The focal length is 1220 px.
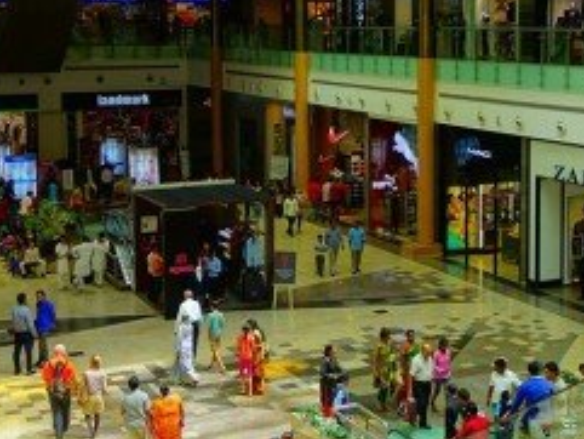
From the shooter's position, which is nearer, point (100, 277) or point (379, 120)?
point (100, 277)

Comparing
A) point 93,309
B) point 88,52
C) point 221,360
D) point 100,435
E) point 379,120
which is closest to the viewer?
point 100,435

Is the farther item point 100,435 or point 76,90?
point 76,90

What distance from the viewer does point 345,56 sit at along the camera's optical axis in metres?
30.9

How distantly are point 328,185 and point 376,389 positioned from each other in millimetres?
14830

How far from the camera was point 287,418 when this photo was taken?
16524mm

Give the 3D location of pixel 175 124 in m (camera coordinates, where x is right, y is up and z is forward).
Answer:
(-3.90, 3.21, 41.88)

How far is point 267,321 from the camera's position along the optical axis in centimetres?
2188

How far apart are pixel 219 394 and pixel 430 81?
35.9ft

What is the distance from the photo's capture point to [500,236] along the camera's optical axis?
85.2 feet

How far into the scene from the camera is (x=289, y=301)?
23.0 m

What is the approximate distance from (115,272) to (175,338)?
6.34 metres

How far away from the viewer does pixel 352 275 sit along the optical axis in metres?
25.5

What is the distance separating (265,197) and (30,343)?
560 cm

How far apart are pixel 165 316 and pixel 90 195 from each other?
1504 cm

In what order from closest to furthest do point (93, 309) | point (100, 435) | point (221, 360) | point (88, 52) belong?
point (100, 435) < point (221, 360) < point (93, 309) < point (88, 52)

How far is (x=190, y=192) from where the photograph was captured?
2341cm

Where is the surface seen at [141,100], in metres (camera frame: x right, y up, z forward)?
(-4.90, 3.92, 40.77)

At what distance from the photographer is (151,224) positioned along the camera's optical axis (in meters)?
23.5

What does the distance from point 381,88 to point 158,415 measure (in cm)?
1571

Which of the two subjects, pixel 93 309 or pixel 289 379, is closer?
pixel 289 379

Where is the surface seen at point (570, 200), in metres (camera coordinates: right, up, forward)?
(5.33, 0.36, 22.98)

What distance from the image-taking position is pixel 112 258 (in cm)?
2543
